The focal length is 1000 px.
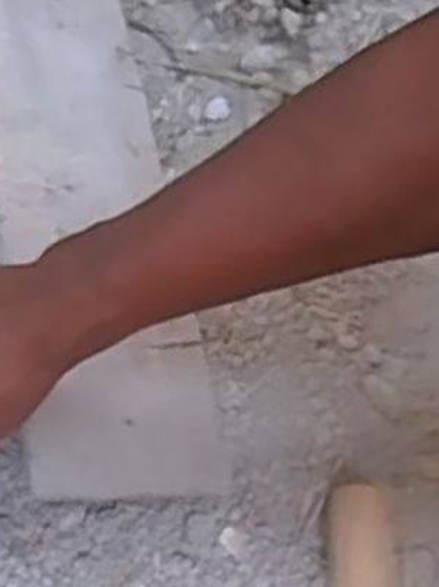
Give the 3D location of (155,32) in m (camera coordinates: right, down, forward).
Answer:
(-0.051, -0.198, 0.790)

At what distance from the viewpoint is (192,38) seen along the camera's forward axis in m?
0.787

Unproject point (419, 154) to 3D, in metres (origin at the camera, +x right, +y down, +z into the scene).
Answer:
(0.068, -0.047, 0.359)

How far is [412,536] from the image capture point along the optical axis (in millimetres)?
607

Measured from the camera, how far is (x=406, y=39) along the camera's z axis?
37.3 centimetres

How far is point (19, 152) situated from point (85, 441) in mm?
202

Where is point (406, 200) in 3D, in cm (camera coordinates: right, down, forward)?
(6.5, -3.2, 36.8)

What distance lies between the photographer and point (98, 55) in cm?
74.1

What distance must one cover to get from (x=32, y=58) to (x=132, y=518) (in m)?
0.327

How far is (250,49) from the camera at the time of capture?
78.1 cm

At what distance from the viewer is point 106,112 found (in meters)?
0.705

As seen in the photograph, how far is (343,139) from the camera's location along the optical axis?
373 mm

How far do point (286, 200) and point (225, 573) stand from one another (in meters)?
0.293

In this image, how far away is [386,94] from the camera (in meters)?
0.369

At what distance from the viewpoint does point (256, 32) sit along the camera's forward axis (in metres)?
0.790
